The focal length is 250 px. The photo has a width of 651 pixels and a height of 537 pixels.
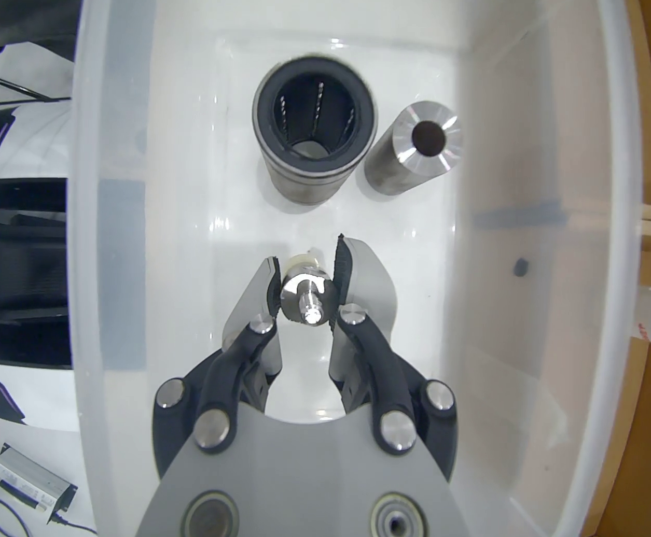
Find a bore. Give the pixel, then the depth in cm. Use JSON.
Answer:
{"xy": [415, 149], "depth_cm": 12.0}

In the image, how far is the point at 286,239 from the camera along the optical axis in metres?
0.169

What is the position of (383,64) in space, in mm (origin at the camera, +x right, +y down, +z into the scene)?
(40, -142, 162)

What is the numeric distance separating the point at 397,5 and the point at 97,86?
165mm

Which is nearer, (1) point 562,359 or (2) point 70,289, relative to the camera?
(2) point 70,289

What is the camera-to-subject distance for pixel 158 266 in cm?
16.0

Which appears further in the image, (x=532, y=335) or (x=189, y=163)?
(x=189, y=163)

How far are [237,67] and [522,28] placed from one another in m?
0.170

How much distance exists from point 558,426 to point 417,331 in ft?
0.298

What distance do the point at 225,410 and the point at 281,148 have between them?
90mm

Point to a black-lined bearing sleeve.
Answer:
[314, 151]

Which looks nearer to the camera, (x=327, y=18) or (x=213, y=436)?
(x=213, y=436)

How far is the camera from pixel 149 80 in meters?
0.146

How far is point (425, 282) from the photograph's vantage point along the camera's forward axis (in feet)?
0.598

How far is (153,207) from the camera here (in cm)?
15.6

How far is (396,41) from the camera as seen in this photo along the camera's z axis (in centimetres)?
15.7

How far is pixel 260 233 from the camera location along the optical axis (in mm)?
166

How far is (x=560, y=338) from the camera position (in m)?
0.108

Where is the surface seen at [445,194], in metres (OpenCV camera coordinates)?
(0.086, -0.053, 0.176)

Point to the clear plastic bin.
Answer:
(590, 254)
